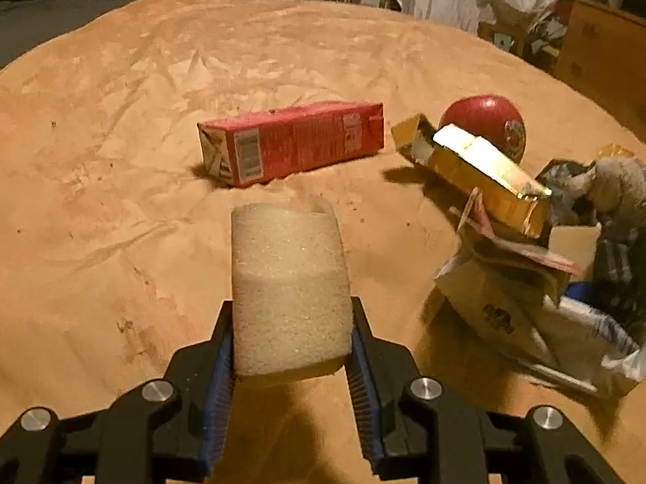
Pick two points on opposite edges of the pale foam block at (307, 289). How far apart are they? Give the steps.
Actual size ≈ 3.2 cm
Edges: (231, 293), (350, 288)
Size in the image = √((350 − 231)² + (293 − 288)²) = 119 px
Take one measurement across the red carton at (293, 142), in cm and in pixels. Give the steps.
Actual size ≈ 4.6 cm
Edges: (288, 107), (298, 172)
Size in the image = √((298 − 288)² + (172 − 107)²) = 66 px
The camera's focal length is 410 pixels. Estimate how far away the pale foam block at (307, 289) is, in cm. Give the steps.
Depth = focal length × actual size ÷ size in the image = 410 × 3.2 ÷ 119 = 11.0 cm
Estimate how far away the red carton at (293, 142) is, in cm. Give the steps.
Depth = focal length × actual size ÷ size in the image = 410 × 4.6 ÷ 66 = 28.6 cm
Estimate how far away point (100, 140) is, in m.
0.305
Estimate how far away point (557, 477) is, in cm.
4.7
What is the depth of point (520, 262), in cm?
14.7
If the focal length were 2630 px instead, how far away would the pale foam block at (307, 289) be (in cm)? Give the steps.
Depth = focal length × actual size ÷ size in the image = 2630 × 3.2 ÷ 119 = 70.7 cm
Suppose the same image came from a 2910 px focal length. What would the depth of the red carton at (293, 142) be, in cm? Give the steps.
Depth = focal length × actual size ÷ size in the image = 2910 × 4.6 ÷ 66 = 202.8 cm
